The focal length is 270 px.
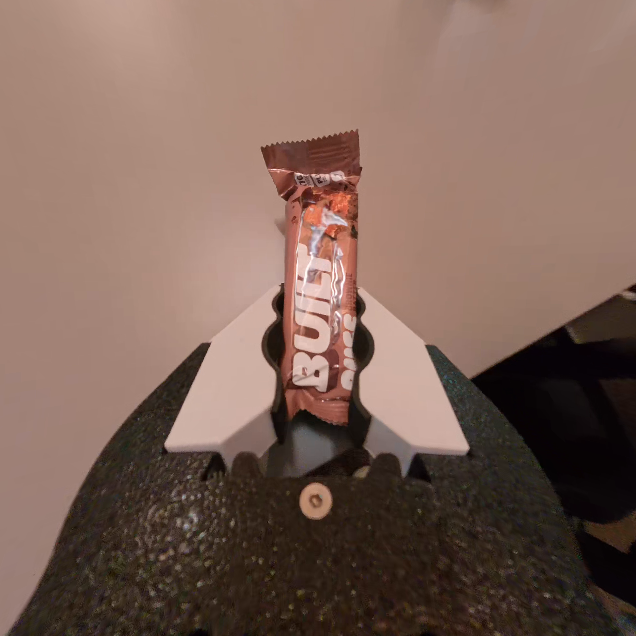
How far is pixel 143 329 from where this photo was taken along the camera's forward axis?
13.7 centimetres

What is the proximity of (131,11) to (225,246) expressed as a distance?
0.188 m

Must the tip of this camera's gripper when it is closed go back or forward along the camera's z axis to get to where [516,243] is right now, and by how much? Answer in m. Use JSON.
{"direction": "forward", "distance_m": 0.030}

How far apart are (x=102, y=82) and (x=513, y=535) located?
280 mm

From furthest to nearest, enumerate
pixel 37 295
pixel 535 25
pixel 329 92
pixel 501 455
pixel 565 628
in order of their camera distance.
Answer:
pixel 535 25, pixel 329 92, pixel 37 295, pixel 501 455, pixel 565 628

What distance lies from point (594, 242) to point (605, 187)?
0.054 m

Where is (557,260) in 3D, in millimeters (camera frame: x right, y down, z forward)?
(165, -40, 184)

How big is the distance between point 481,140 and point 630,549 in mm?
585

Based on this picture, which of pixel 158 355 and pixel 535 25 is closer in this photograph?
pixel 158 355

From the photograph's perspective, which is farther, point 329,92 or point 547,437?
point 547,437

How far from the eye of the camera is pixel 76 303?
13.6 cm

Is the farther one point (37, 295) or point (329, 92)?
point (329, 92)

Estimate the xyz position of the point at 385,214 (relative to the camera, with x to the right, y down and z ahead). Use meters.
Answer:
(0.044, -0.068, 0.174)

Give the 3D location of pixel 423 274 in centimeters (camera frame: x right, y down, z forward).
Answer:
(6.6, -2.8, 16.7)

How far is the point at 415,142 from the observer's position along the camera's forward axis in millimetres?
192

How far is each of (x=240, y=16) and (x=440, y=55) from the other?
0.158 metres

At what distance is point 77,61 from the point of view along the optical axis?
16.9 centimetres

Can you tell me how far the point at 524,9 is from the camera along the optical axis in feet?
0.810

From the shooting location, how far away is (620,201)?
8.06 inches

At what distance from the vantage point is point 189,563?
0.043m

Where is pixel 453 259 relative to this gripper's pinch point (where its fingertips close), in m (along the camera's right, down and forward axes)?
(0.088, -0.023, 0.020)

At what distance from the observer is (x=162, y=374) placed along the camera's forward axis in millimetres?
134

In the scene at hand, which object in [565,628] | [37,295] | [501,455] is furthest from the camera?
[37,295]

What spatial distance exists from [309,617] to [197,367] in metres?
0.066

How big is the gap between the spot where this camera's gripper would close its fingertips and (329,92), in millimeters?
153

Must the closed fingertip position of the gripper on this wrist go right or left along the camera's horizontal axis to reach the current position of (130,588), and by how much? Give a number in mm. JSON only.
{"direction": "left", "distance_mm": 28}

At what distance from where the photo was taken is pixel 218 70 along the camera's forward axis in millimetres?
183
